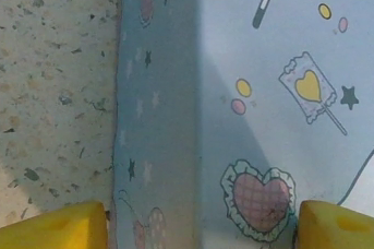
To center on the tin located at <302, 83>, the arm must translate right.
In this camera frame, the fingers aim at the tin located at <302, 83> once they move up.
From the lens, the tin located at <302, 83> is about 100 millimeters away.
